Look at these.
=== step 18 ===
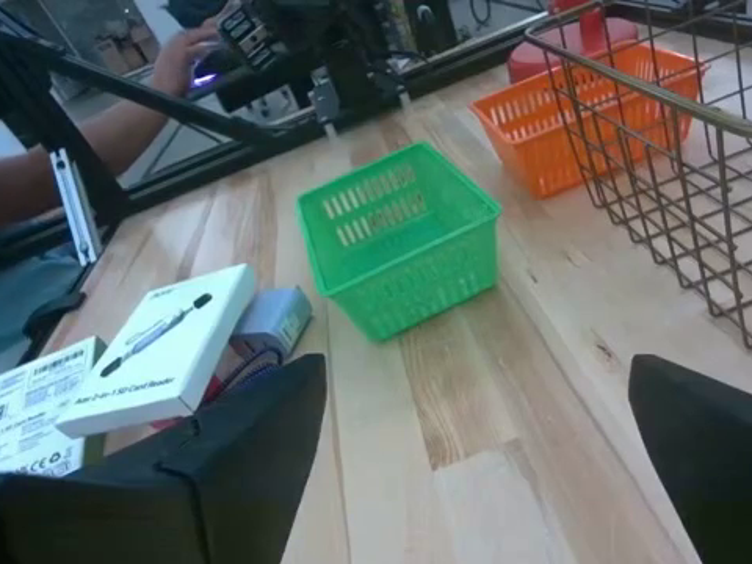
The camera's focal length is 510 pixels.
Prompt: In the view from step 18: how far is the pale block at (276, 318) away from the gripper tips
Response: Around 248mm to the pale block at (276, 318).

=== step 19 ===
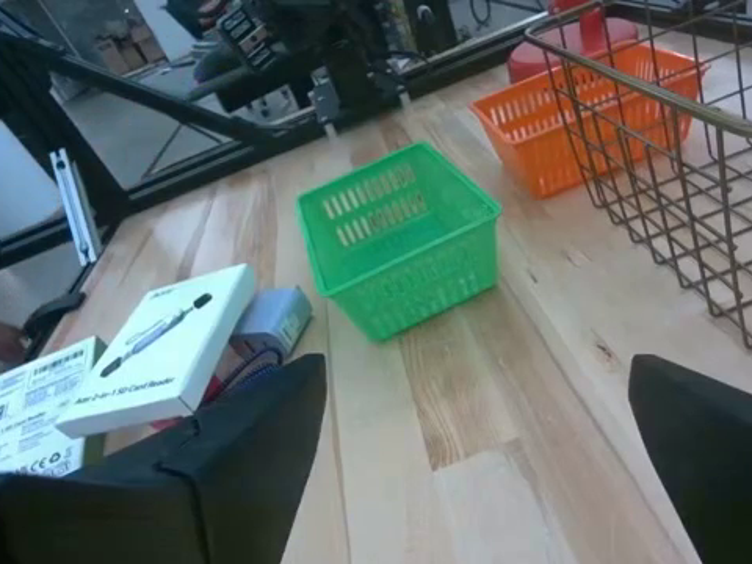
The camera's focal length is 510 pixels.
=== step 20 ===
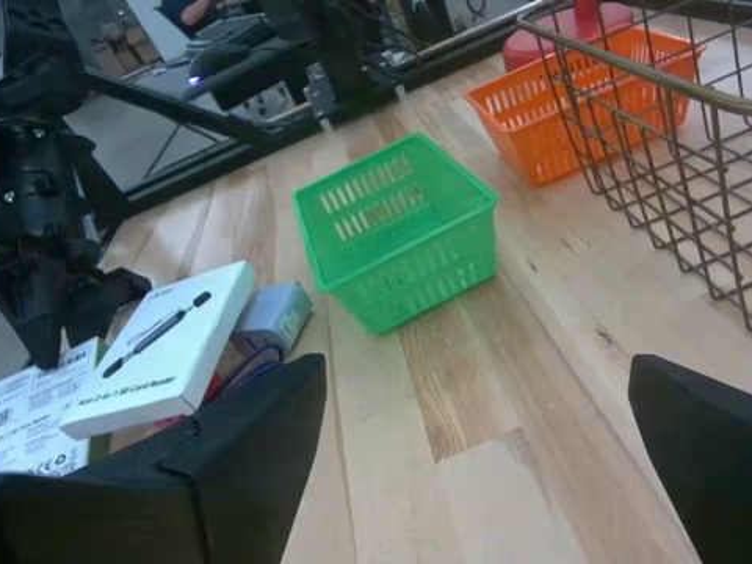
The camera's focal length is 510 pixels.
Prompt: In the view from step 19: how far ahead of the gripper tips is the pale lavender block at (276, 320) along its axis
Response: 204mm in the pointing direction.

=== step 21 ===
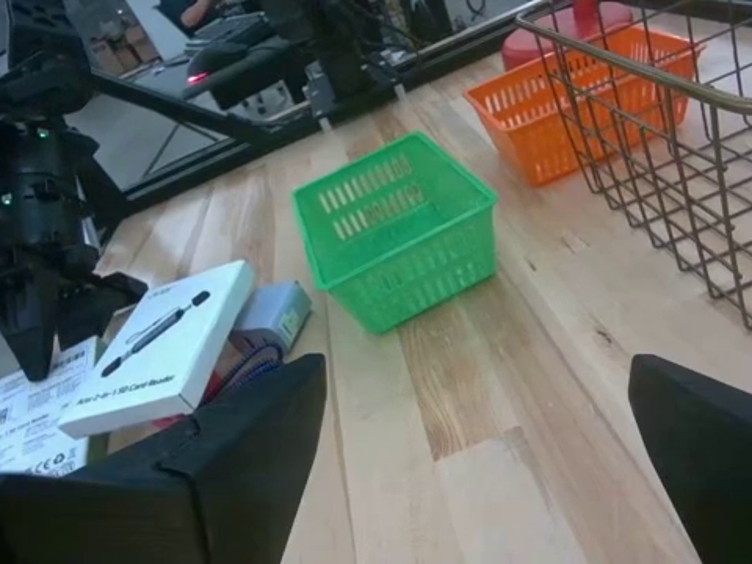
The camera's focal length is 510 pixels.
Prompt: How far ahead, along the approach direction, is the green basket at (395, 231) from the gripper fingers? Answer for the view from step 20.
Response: The green basket at (395, 231) is 305mm ahead.

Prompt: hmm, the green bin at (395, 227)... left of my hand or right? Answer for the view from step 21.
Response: Left, I think.

